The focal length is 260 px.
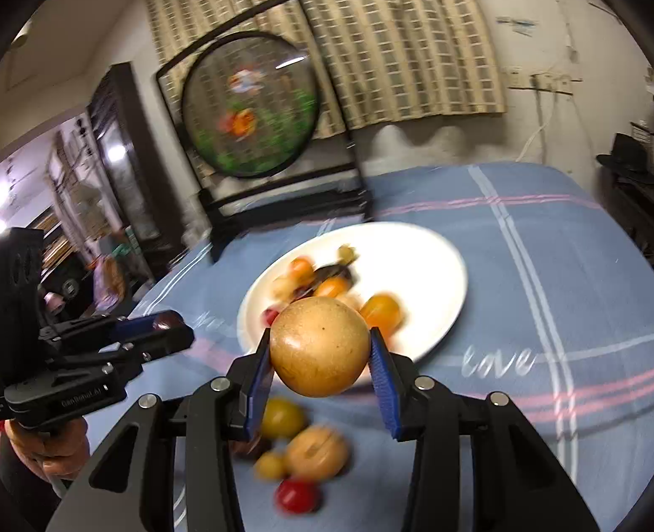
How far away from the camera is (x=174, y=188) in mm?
1430

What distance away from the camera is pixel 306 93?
36.0 cm

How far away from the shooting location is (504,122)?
0.716 m

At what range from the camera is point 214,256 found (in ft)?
1.722

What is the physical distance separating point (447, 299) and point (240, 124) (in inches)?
17.55

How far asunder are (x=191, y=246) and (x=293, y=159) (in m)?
1.100

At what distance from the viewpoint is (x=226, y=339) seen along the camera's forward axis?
30.5 centimetres

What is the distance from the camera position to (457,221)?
344 millimetres

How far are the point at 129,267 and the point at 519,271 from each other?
221.7cm

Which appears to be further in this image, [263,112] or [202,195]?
[202,195]

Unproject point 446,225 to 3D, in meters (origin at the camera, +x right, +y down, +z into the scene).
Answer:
(0.174, -0.059, 0.345)

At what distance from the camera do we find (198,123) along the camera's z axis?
41.8 cm

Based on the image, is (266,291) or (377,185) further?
(377,185)

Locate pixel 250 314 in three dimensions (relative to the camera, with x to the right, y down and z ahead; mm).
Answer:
(-91, 57, 293)

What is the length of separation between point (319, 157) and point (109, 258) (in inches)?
65.09

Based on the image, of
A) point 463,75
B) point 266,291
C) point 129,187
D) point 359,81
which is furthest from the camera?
point 129,187

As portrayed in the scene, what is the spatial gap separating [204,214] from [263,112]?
261mm

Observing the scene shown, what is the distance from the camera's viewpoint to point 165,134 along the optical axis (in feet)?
3.928

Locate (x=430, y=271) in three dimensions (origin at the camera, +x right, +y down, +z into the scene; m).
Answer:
(0.117, 0.006, 0.279)

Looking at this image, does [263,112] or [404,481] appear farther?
[263,112]

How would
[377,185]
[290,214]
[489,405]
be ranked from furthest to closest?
1. [377,185]
2. [290,214]
3. [489,405]

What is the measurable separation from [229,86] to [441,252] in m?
0.448

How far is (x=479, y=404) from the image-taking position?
2.53 inches
